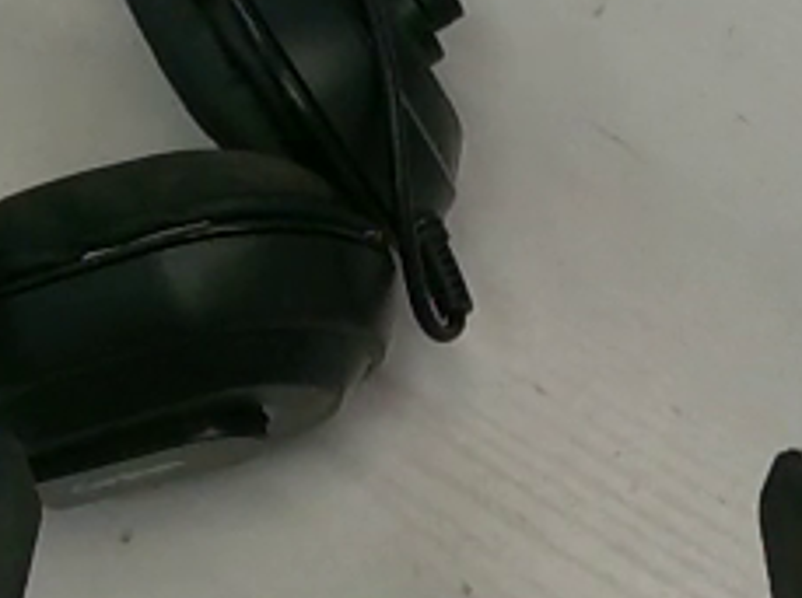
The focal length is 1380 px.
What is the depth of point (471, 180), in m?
0.30
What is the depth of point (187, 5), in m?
0.24
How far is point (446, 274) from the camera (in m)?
0.25
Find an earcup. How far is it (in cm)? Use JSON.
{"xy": [183, 305], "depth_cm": 22.5}
